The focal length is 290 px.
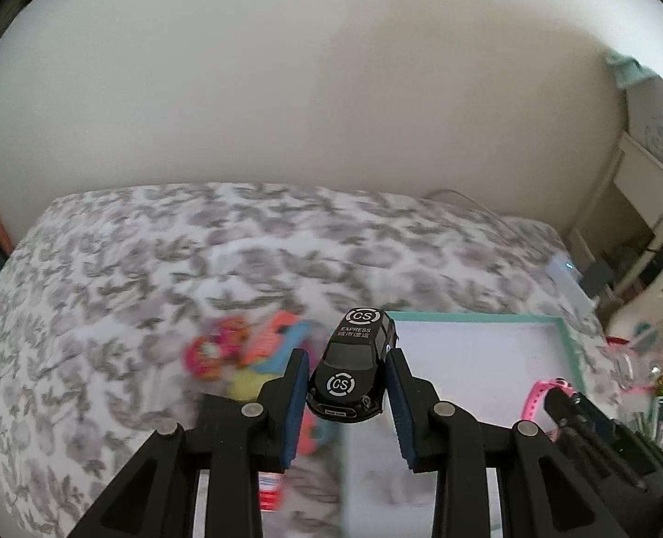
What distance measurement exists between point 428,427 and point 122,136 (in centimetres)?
68.6

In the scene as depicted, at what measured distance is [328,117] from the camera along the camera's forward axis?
424 millimetres

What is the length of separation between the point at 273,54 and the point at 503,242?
490 millimetres

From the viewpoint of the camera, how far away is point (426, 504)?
0.589ft

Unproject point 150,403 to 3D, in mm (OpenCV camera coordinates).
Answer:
(-193, 138, 230)

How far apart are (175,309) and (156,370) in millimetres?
80

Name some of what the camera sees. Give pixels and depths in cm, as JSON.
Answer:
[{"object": "bed", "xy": [114, 253], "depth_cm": 36.8}, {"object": "teal-rimmed tray", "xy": [568, 352], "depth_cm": 26.2}, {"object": "black toy car", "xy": [352, 369], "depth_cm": 10.5}]

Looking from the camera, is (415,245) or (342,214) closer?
(415,245)

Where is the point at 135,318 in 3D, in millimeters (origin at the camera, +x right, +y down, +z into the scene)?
(-243, 58, 287)

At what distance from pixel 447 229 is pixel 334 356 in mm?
379

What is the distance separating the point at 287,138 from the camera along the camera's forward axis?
45.3 centimetres

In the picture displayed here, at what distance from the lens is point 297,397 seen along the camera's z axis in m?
0.09

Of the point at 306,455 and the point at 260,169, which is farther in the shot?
the point at 260,169

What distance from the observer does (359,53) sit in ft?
1.12

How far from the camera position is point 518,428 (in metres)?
0.06

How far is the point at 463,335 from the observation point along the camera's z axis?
0.30 metres

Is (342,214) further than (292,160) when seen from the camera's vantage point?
No

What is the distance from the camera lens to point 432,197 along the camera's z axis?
50.6 cm
